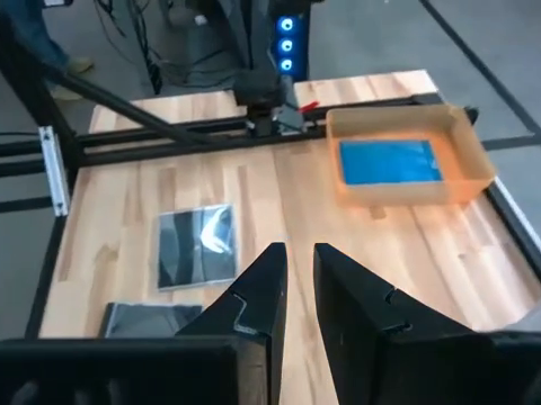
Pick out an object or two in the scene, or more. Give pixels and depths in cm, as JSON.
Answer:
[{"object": "orange tray", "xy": [476, 146], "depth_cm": 61.9}]

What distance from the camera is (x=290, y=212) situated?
62.6 cm

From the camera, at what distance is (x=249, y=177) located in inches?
26.63

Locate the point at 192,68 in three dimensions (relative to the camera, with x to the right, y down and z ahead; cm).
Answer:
(-41.5, -71.5, 193.9)

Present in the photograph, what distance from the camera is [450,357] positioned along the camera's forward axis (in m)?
0.042

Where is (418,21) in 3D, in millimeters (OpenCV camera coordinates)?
(1072, -1307, 2617)

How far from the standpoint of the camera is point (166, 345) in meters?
0.035

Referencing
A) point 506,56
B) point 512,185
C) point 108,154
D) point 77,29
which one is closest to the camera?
point 108,154

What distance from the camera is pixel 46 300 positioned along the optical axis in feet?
1.782

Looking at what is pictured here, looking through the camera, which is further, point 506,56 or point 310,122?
point 506,56

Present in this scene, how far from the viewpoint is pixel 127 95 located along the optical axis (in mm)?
2104

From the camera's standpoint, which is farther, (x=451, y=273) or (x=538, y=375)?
(x=451, y=273)

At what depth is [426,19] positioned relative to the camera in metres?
2.636

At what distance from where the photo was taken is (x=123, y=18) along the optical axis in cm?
149.6

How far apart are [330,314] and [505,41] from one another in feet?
9.938

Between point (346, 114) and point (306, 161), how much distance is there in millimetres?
116

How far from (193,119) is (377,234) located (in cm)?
43.9

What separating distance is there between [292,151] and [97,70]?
6.713 ft
